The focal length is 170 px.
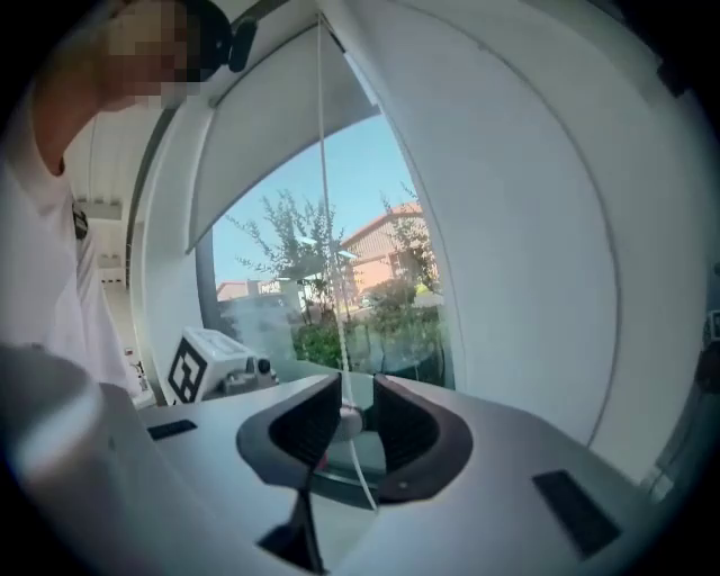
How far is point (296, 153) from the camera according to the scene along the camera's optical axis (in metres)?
0.269

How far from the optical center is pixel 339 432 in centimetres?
12.1

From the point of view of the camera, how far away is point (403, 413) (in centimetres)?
6.9

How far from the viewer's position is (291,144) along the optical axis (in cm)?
27.3

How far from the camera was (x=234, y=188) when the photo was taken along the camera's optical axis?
0.343m

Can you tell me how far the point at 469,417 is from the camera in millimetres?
48

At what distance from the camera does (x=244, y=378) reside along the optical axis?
0.151 m

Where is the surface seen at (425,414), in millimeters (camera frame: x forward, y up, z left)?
(57, -51, -27)

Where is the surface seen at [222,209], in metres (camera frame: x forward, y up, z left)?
(0.363, 0.221, 0.378)

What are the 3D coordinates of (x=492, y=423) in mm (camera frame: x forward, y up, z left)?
(41, -47, -47)

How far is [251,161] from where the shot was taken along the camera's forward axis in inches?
12.57

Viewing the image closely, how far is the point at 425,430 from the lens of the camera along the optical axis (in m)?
0.055
